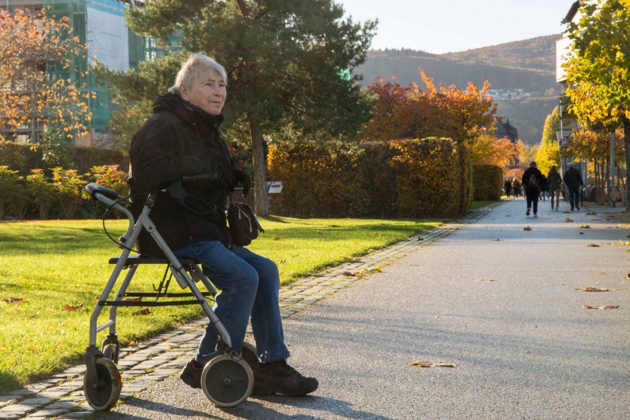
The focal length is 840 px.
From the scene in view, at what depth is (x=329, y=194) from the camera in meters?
28.6

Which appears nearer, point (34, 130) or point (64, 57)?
point (64, 57)

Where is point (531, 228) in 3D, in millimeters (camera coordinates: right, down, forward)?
(5449, 472, 21031)

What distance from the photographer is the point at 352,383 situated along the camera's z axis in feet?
15.6

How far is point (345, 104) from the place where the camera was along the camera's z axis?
26.4 m

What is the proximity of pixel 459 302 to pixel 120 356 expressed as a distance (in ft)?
12.1

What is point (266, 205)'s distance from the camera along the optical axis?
2794 cm

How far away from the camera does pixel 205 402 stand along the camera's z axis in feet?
14.2

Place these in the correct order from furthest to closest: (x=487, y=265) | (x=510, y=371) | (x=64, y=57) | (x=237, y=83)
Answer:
1. (x=64, y=57)
2. (x=237, y=83)
3. (x=487, y=265)
4. (x=510, y=371)

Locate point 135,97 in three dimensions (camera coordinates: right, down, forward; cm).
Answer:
(-542, -341, 2528)

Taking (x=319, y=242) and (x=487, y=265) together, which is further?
(x=319, y=242)

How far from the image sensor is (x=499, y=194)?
188 feet

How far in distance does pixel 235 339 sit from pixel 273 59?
20.6 m

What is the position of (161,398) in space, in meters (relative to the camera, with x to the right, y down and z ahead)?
(-0.80, 0.99, 4.38)

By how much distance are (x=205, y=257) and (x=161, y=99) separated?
839 mm

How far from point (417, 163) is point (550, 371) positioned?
71.4ft

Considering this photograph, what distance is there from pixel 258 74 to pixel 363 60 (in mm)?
4177

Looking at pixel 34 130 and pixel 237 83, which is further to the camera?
pixel 34 130

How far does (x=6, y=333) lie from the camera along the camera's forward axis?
6062 mm

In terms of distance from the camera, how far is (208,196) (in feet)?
13.7

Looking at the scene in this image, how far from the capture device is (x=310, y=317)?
23.5ft

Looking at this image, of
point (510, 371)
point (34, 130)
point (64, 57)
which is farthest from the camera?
point (34, 130)

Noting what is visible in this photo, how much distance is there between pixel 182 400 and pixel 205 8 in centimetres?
2156
